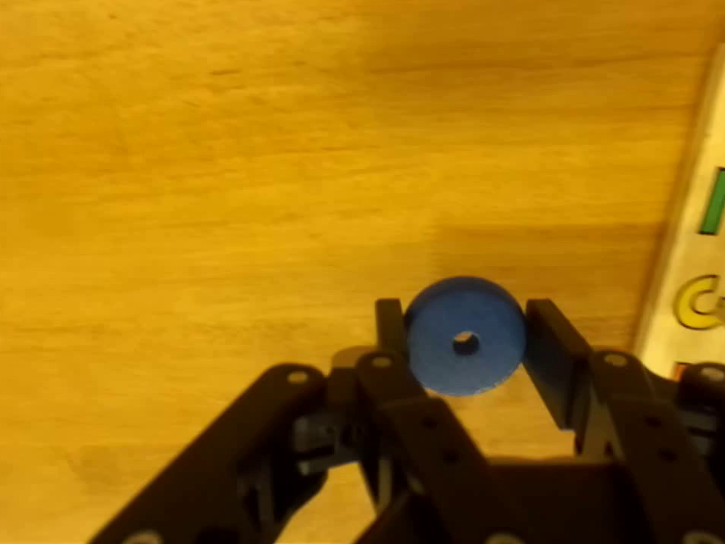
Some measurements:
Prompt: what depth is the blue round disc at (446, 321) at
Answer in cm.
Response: Approximately 16 cm.

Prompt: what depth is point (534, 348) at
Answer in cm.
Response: Approximately 16 cm.

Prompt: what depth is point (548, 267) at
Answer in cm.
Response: Approximately 25 cm.

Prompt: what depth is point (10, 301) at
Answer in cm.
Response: Approximately 29 cm.

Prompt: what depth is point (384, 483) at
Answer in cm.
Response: Approximately 11 cm.

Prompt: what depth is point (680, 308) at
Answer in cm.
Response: Approximately 25 cm.

